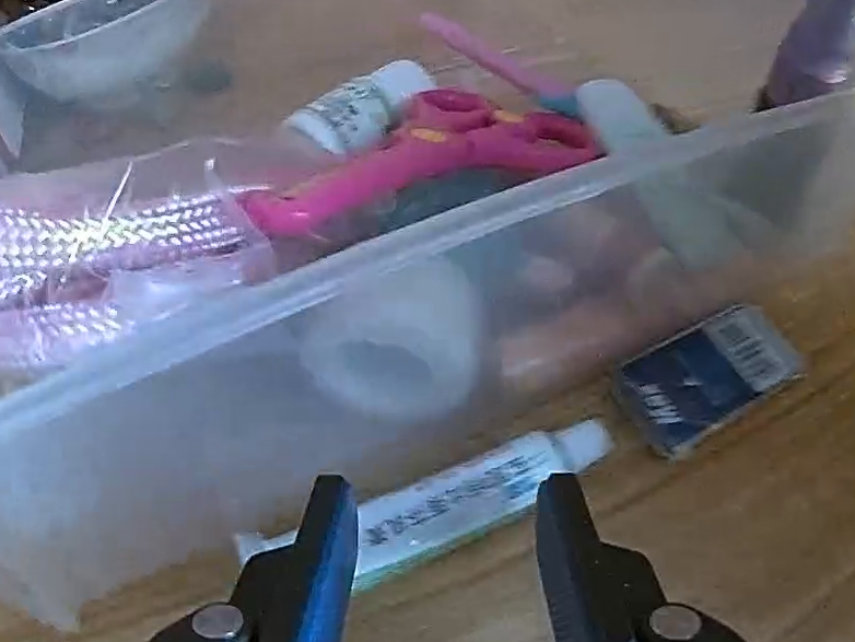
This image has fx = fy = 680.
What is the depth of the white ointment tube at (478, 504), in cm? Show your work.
True size: about 1.5 cm
Endpoints: (461, 463), (489, 529)
Size in pixels = sqrt((489 - 461)^2 + (529 - 463)^2) = 72 px
Distance from the camera = focal length * true size / size in pixels = 680 * 1.5 / 72 = 14.2 cm
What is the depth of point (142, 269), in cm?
9.6
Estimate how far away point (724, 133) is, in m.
0.115
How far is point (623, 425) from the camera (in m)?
0.162
